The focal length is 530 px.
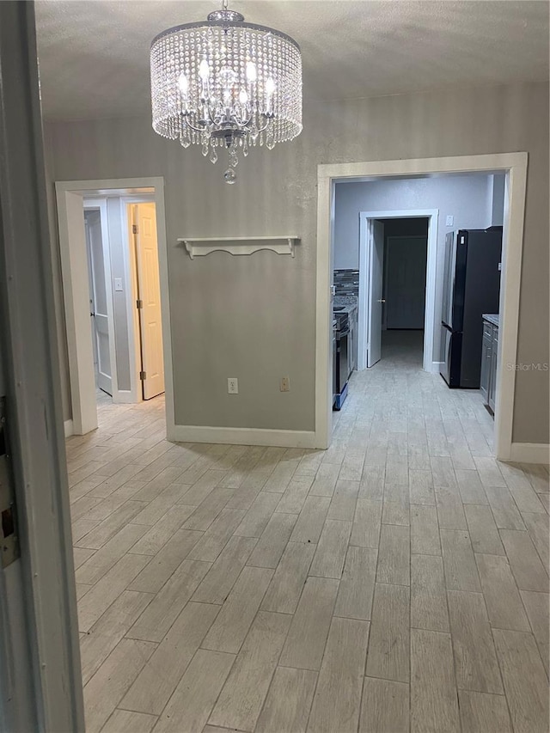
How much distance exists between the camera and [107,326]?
5383mm

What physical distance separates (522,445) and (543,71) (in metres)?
2.32

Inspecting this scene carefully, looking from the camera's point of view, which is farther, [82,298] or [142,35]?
[82,298]

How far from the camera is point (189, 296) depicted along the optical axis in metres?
3.94

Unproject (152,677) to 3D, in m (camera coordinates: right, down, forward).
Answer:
(-0.40, 1.01, 1.71)

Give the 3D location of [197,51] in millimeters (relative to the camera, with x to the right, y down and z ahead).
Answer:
(-315, -1275, 2135)

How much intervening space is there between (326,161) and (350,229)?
343 centimetres

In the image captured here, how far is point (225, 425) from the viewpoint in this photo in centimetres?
405

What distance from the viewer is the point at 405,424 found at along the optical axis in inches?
175

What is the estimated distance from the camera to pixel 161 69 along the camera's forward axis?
2.23 m

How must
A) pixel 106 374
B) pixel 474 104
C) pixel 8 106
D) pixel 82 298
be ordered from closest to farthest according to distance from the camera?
pixel 8 106, pixel 474 104, pixel 82 298, pixel 106 374

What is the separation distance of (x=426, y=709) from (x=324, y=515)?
131 cm

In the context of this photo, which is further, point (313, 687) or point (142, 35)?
point (142, 35)

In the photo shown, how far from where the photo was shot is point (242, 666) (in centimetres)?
176

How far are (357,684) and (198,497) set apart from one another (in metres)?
1.60

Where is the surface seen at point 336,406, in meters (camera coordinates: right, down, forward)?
(0.57, 0.37, 4.89)

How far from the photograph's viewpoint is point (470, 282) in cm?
554

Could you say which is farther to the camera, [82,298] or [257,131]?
[82,298]

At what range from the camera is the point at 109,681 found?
170 centimetres

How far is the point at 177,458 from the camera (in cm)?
375

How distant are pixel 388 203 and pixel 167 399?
4.11 meters

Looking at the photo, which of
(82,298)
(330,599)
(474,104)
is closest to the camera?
(330,599)

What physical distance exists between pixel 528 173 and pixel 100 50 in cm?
261
